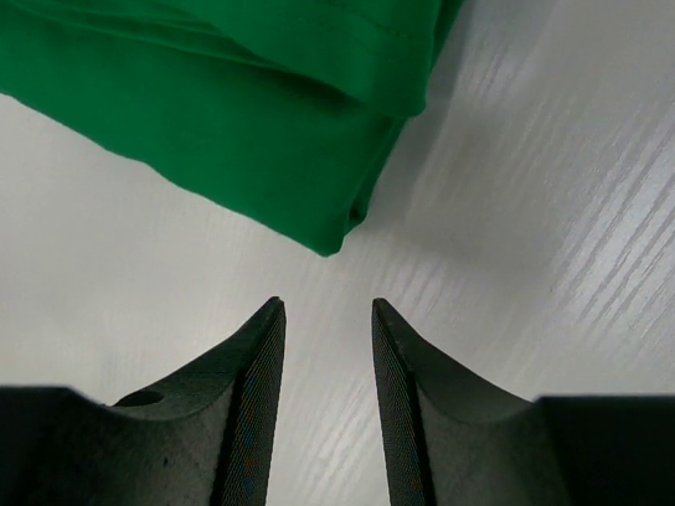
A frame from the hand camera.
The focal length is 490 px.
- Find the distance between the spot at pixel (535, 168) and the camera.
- Roughly 14.5 cm from the viewpoint.
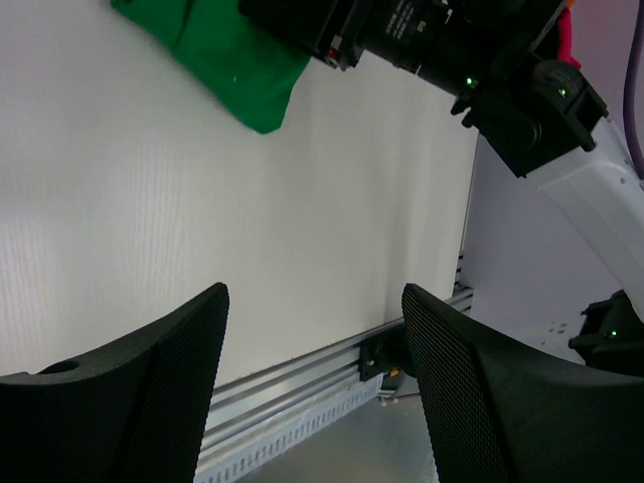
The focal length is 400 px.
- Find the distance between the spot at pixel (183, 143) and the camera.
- Roughly 34.6 cm from the viewpoint.
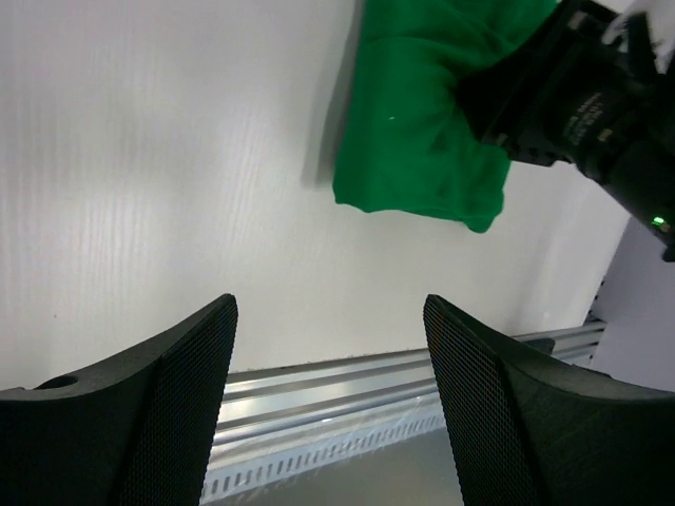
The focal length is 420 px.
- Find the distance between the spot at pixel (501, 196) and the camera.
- Roughly 37.6 cm from the viewpoint.
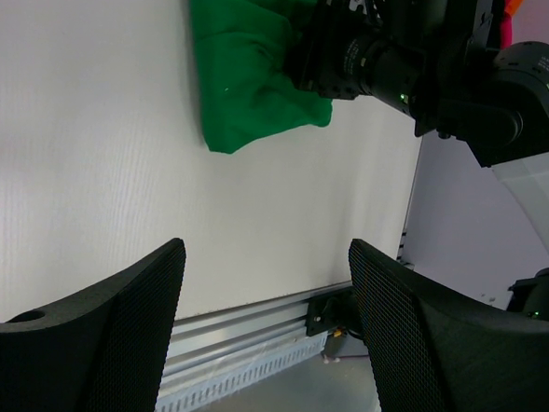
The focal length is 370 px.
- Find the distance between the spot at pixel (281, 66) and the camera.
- Roughly 41.8 cm from the viewpoint.
